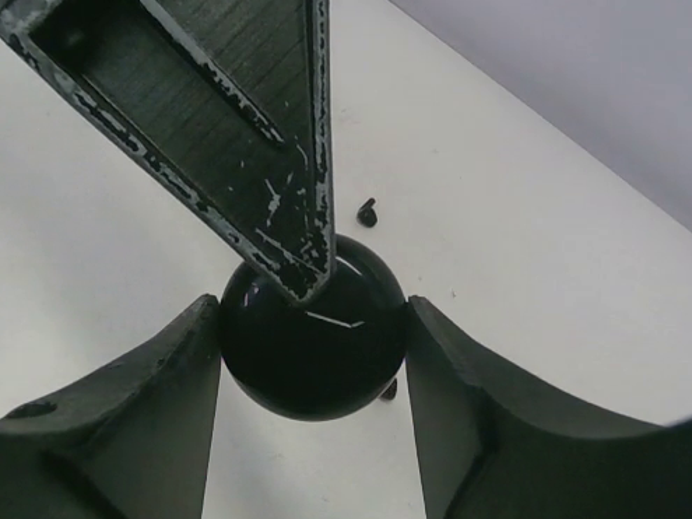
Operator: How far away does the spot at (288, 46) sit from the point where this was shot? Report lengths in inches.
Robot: The depth is 4.5 inches.
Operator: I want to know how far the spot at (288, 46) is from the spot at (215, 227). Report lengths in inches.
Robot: That's roughly 1.7 inches.
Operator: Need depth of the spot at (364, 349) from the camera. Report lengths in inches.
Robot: The depth is 5.2 inches.
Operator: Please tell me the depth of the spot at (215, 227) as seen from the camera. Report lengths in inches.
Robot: The camera is 4.6 inches from the spot at (215, 227).
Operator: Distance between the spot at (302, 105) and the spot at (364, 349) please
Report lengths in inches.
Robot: I get 2.3 inches.
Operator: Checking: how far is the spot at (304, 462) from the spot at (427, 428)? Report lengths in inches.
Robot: It's about 8.2 inches.
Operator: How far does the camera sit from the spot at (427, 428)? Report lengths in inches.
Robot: About 4.8 inches from the camera.
